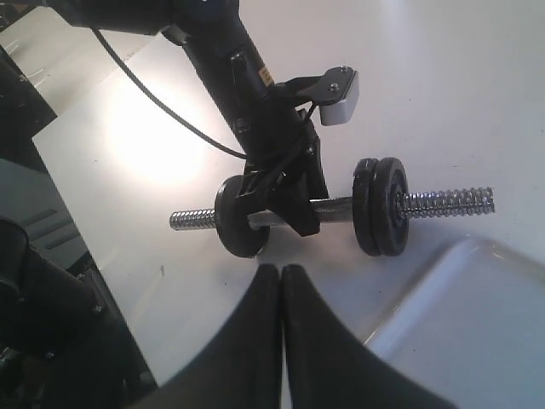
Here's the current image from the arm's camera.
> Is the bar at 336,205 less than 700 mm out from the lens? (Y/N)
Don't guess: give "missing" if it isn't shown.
Y
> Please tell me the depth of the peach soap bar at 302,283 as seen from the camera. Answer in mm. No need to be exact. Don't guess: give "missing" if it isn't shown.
missing
